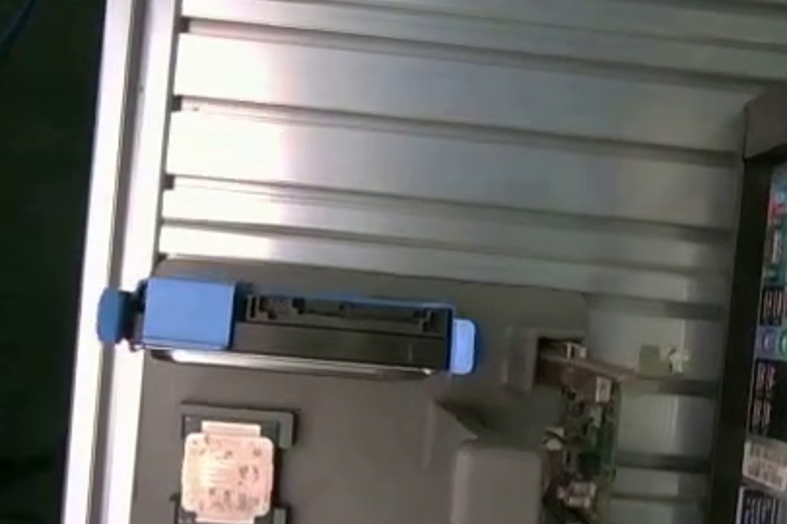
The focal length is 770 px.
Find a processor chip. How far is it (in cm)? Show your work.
Position in the image: (228, 455)
Edges: (181, 473), (273, 473)
Span in pixels = 273 − 181 = 92 px
Real span ≈ 4.4 cm
Distance from the camera = focal length × real span ÷ span in pixels = 770 × 4.4 ÷ 92 = 36.8 cm
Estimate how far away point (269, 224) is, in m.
0.388
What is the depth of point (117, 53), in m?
0.382
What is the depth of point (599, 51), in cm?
39.1
